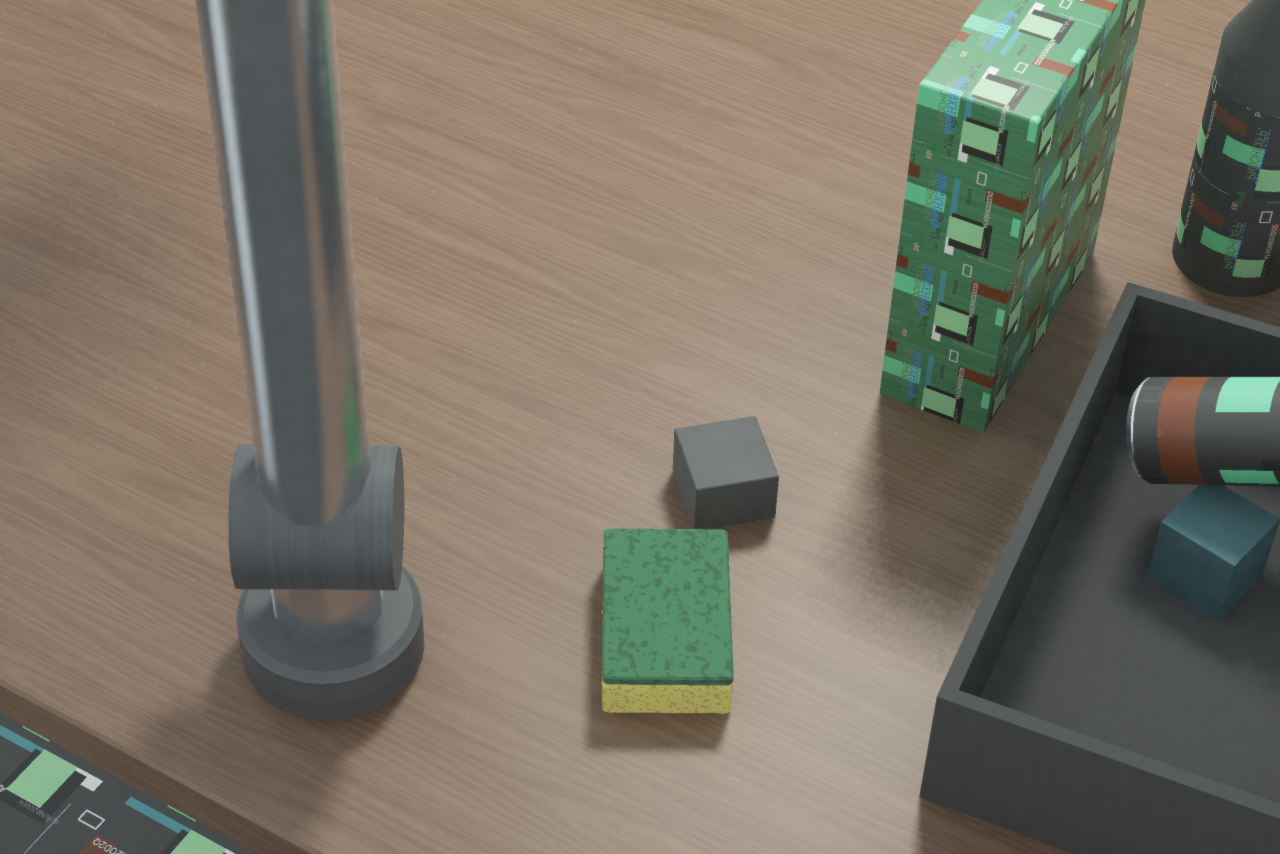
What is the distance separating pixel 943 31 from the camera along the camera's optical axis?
1.52 meters

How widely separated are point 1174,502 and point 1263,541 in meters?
0.07

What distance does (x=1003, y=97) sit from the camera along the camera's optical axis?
1.14m

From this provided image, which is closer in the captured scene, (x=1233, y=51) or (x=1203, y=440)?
(x=1203, y=440)

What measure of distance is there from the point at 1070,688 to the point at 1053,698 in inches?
0.43

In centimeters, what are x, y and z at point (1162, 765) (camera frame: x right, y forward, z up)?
(22.5, 103.4, -14.5)

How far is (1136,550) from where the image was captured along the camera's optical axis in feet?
3.99

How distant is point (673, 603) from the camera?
115.3cm

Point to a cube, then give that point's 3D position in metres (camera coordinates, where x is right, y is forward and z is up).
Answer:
[1212,549], at (0.276, 1.162, -0.059)

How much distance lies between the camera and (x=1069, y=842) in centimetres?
108.7

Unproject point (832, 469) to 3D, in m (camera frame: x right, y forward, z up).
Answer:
(0.100, 1.256, -0.022)

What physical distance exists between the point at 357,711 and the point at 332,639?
0.04 metres

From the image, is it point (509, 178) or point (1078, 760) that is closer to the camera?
point (1078, 760)

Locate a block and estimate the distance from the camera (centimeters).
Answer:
[725,473], 120.9 centimeters

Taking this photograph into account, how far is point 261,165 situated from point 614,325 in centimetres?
42.9

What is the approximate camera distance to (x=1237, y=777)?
1119 mm

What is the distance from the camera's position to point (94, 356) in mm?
1304

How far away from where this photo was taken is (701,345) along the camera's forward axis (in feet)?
4.33

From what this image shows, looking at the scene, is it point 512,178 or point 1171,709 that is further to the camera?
point 512,178
